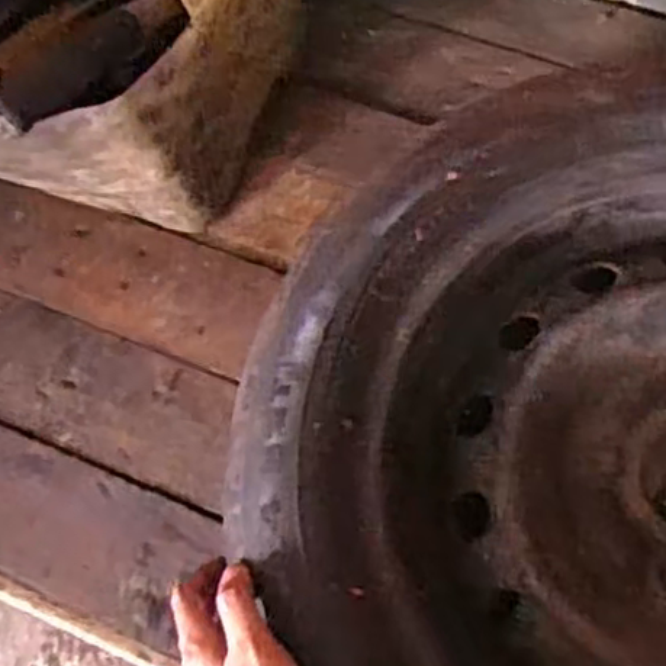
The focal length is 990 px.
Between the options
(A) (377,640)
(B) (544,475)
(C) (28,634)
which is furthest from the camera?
(C) (28,634)

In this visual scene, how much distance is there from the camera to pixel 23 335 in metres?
0.830

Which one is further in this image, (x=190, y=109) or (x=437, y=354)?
(x=190, y=109)

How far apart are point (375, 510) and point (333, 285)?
0.438 ft

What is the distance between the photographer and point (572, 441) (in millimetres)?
602

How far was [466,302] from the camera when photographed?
23.99 inches

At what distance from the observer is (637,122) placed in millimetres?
609

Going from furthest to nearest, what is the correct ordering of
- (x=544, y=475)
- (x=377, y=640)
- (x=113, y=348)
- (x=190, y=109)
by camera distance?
(x=113, y=348) → (x=190, y=109) → (x=544, y=475) → (x=377, y=640)

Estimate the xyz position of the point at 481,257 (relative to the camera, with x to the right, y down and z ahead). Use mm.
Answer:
(93, -48, 612)

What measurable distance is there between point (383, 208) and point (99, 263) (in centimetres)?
32.5

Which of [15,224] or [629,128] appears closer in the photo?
[629,128]

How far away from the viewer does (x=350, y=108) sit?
86.9 centimetres

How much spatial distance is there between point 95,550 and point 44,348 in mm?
172

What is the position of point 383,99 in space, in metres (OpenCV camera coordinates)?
(0.046, -0.209, 0.872)

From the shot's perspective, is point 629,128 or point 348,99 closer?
point 629,128

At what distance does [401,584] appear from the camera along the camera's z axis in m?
0.555

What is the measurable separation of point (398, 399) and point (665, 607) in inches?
7.83

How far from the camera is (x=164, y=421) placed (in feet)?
2.538

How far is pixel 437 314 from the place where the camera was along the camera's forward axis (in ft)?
1.983

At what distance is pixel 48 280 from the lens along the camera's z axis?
32.86 inches

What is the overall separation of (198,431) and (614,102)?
391 millimetres

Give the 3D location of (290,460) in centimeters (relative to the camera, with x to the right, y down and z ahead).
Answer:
(-2.3, 7.1, 56.5)

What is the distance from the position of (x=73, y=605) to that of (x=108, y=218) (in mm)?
313
